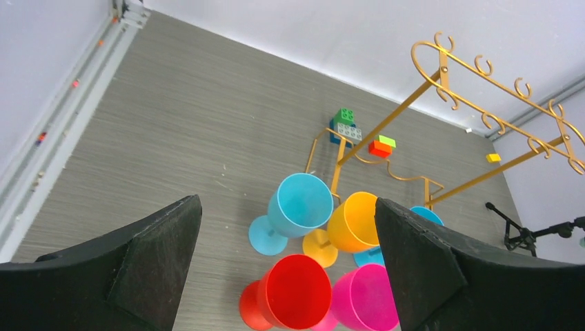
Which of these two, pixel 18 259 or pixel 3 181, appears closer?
pixel 18 259

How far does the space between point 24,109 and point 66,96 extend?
3.11 inches

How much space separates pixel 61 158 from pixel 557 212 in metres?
1.167

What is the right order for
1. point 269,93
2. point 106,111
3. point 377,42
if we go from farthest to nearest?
point 377,42
point 269,93
point 106,111

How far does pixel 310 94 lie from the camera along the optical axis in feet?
2.535

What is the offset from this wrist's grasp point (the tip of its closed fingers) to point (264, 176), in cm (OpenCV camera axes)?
(-5.3, 0.2, 45.1)

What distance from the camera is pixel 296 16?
2.364ft

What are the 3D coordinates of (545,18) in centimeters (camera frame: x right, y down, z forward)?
(59.5, -34.8, 69.5)

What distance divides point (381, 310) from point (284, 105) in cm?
48.4

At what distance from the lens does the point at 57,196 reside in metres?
0.444

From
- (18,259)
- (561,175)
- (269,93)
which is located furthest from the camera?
(561,175)

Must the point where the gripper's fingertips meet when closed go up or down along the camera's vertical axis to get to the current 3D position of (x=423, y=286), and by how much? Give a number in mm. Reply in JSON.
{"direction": "down", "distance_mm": 20}

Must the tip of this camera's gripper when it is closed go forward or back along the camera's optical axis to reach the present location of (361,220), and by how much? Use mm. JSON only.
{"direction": "forward", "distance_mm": 339}

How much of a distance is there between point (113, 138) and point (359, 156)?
0.525 metres

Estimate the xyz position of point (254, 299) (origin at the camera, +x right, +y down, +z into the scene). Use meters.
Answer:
(-0.056, 0.199, 0.442)

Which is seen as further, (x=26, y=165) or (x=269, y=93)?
(x=269, y=93)

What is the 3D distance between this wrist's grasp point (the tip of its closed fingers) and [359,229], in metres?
0.372

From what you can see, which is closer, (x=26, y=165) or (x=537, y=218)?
(x=26, y=165)

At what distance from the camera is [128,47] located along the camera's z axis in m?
0.626

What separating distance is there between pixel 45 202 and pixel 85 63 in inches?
11.63

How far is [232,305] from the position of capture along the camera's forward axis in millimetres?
464

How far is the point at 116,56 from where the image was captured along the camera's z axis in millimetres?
604

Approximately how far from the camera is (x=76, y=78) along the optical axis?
557 mm

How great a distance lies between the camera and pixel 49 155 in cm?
47.6

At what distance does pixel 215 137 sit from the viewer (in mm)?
601

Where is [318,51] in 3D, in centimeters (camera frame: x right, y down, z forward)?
(7.0, -31.0, 80.1)

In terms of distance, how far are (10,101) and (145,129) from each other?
18.5 cm
